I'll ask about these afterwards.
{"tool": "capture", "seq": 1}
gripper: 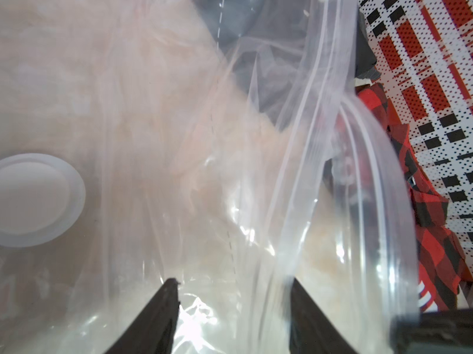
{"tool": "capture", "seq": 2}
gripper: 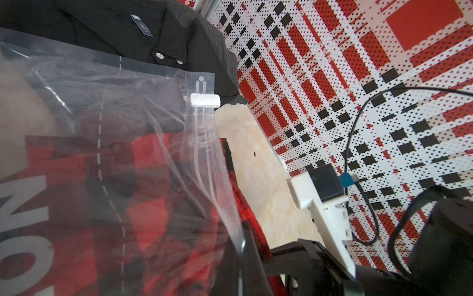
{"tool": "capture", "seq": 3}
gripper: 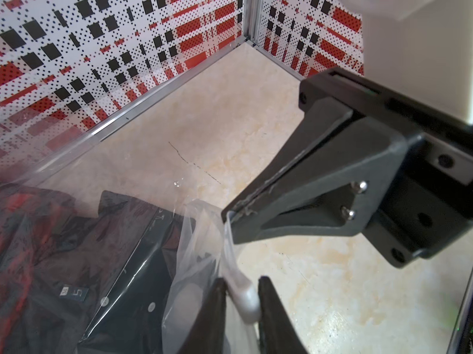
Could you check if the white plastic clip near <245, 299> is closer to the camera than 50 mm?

nope

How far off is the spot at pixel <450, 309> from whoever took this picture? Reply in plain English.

Looks like 340 mm.

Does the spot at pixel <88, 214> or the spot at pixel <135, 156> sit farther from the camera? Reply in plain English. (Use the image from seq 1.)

The spot at pixel <135, 156> is the farther one.

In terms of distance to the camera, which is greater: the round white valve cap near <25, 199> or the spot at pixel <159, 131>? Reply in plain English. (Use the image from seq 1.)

The farther one is the spot at pixel <159, 131>.

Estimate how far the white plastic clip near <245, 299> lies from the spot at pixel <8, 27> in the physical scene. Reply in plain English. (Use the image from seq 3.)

Looks like 449 mm.

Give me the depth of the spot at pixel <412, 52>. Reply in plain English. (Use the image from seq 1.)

Looks like 415 mm.

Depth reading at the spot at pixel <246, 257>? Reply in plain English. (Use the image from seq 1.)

191 mm, roughly.

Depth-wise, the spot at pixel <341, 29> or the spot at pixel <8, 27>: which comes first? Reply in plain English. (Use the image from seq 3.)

Should be the spot at pixel <8, 27>.

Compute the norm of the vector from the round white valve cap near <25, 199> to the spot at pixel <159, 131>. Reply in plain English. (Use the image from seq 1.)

They're about 102 mm apart.

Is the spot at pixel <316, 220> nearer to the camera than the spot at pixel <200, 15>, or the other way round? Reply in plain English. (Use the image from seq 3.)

It's the spot at pixel <316, 220>.

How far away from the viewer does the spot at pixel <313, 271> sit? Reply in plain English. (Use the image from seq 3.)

352 mm, roughly.

